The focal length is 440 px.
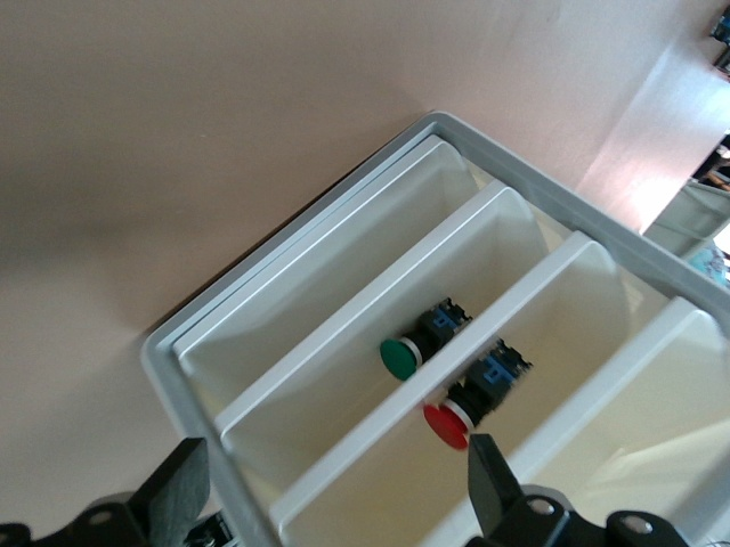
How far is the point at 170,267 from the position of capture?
291 millimetres

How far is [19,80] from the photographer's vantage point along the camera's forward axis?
0.178 meters

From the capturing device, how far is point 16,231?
0.709 feet

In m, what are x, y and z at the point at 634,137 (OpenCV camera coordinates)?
(0.398, -0.211, 0.655)

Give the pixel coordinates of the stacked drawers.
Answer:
(376, 376)

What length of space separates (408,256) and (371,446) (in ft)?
0.411

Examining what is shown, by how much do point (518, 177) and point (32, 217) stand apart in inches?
11.44

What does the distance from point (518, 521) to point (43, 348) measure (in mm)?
291

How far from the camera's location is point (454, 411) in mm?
301

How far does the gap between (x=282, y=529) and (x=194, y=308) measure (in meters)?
0.158

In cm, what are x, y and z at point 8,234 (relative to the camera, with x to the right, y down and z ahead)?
(-17.6, -2.2, 21.4)

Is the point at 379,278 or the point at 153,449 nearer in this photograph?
the point at 379,278

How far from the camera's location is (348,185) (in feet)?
1.078

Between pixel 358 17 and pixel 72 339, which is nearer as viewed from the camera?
pixel 358 17

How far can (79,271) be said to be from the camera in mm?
251

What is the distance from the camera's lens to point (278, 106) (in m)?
0.261

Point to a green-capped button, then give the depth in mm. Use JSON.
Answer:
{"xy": [399, 357], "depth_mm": 346}

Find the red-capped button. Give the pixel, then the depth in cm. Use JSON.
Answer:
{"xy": [448, 424], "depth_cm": 30.3}

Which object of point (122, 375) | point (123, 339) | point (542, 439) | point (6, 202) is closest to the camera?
point (6, 202)

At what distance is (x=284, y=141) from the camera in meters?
0.280
